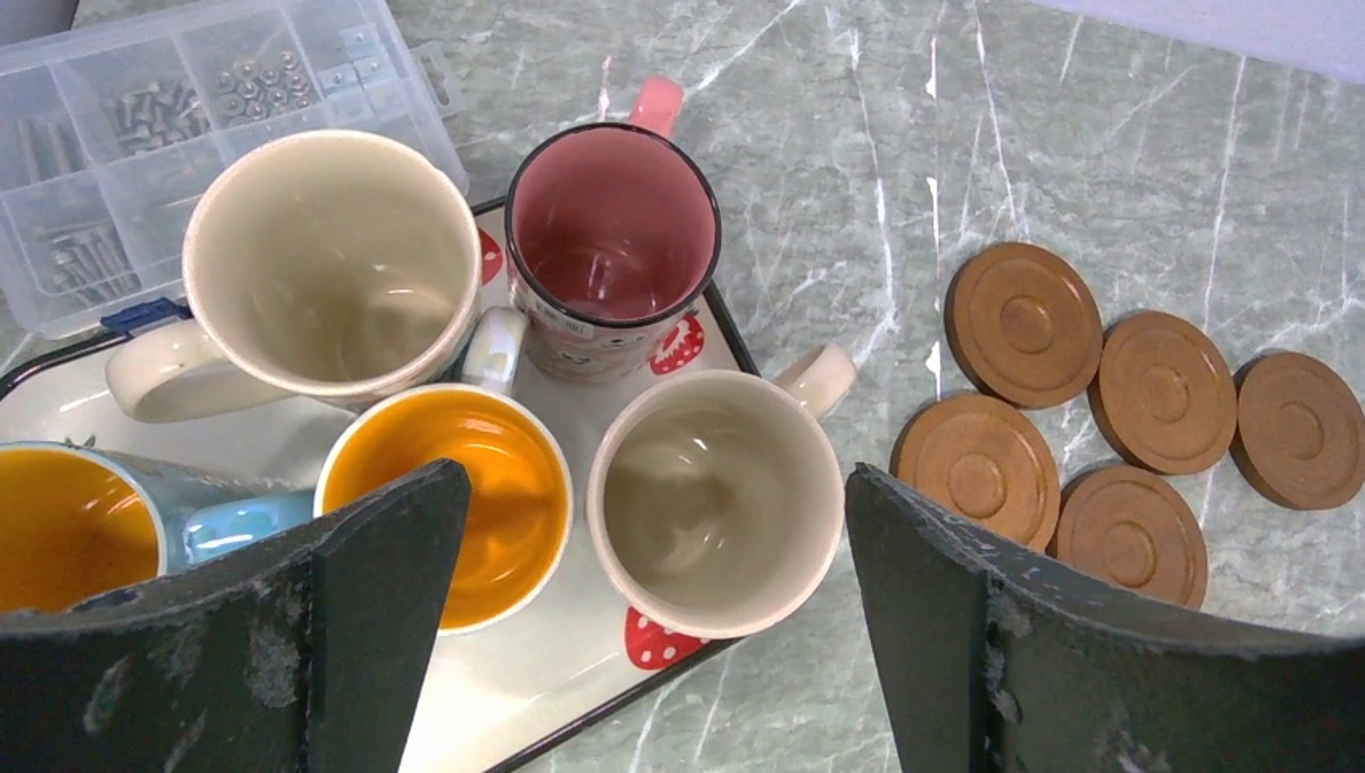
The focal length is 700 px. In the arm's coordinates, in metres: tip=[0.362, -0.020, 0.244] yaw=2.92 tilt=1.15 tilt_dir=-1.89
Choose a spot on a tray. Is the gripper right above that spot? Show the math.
Tray: at (528, 677)
Where the gripper would land: (601, 507)
Error right in the image ≈ -0.017 m
Error up in the image ≈ -0.074 m
Image right, in the arm's axes = (cos(yaw), sin(yaw)) = (cos(2.92), sin(2.92)) = (-0.976, 0.220)
Image up, in the arm's axes = (-sin(yaw), cos(yaw)) = (-0.220, -0.976)
Move = error right × image right + error up × image up = -0.017 × (-0.976, 0.220) + (-0.074) × (-0.220, -0.976) = (0.033, 0.068) m
Goal = tip + move = (0.362, -0.020) + (0.033, 0.068) = (0.395, 0.048) m
Distance to move = √(0.033² + 0.068²) = 0.076 m
Lined up (within 0.02 m)? 0.076 ≥ 0.02, so no
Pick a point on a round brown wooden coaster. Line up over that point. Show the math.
Round brown wooden coaster: at (1162, 393)
Where the gripper would land: (601, 507)
Error right in the image ≈ 0.383 m
Error up in the image ≈ 0.097 m
Image right, in the arm's axes = (cos(yaw), sin(yaw)) = (cos(2.92), sin(2.92)) = (-0.976, 0.220)
Image up, in the arm's axes = (-sin(yaw), cos(yaw)) = (-0.220, -0.976)
Move = error right × image right + error up × image up = 0.383 × (-0.976, 0.220) + 0.097 × (-0.220, -0.976) = (-0.395, -0.010) m
Goal = tip + move = (0.362, -0.020) + (-0.395, -0.010) = (-0.033, -0.030) m
Distance to move = √((-0.395)² + (-0.010)²) = 0.395 m
Lined up before the move (within 0.02 m)? 0.395 ≥ 0.02, so no
